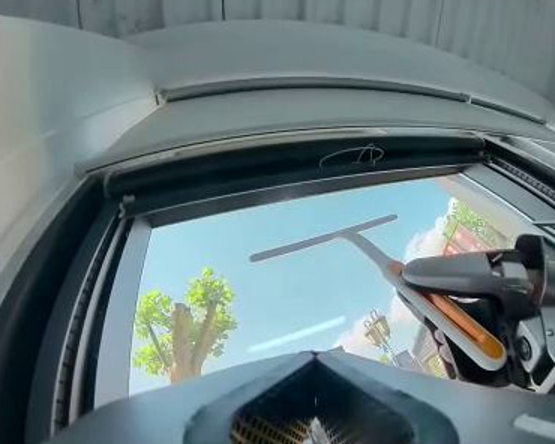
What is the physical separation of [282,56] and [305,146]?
2.613ft

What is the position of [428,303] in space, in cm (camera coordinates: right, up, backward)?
(11.9, -6.5, -14.7)

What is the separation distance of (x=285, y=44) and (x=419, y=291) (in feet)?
3.618

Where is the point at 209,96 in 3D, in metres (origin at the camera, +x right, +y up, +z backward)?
(-0.266, 0.473, -0.810)

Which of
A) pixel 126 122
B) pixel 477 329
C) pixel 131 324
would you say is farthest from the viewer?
pixel 126 122

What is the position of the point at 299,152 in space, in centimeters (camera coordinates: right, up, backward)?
(3.0, 10.3, -32.8)

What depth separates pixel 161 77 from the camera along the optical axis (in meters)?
0.772

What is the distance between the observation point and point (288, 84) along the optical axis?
0.870 metres

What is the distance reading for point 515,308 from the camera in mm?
103

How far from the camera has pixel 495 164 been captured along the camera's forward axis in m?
0.391

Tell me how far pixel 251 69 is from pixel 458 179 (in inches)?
33.32

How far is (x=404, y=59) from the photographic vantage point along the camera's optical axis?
986mm

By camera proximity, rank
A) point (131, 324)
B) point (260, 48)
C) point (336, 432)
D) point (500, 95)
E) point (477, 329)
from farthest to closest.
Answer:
point (500, 95) > point (260, 48) > point (131, 324) > point (477, 329) > point (336, 432)

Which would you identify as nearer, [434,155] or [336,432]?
[336,432]

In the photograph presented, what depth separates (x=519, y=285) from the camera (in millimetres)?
102

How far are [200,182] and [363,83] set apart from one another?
0.993 metres

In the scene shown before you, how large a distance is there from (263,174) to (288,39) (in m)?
0.932

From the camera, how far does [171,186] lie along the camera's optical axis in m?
0.296

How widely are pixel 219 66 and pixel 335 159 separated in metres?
0.774

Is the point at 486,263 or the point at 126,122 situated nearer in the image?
the point at 486,263

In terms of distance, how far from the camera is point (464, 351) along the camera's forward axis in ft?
0.380

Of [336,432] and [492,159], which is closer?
[336,432]

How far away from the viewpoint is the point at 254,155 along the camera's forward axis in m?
0.315
